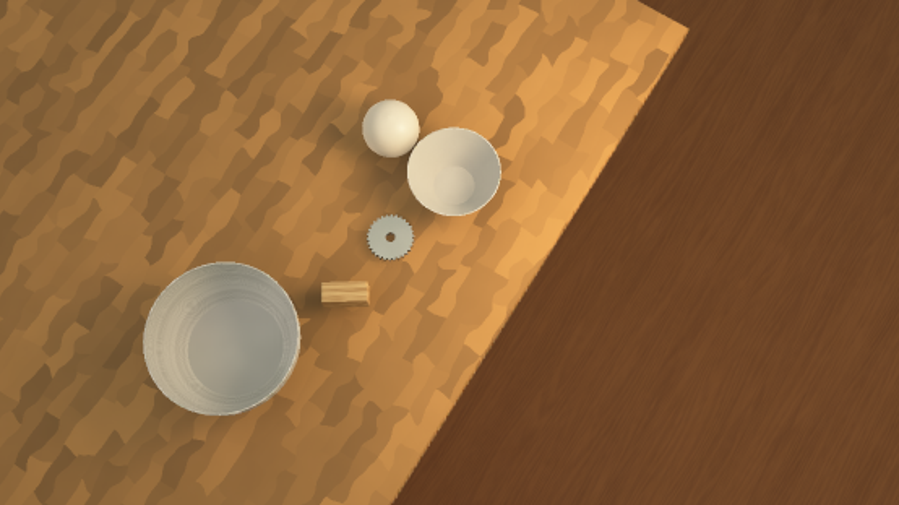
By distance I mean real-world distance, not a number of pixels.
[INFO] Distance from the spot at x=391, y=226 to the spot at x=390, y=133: 10.7 centimeters
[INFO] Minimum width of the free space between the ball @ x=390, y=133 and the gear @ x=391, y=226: 6.7 centimeters
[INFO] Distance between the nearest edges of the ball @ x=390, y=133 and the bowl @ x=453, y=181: 1.0 centimeters
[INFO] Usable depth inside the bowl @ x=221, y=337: 6.6 centimeters
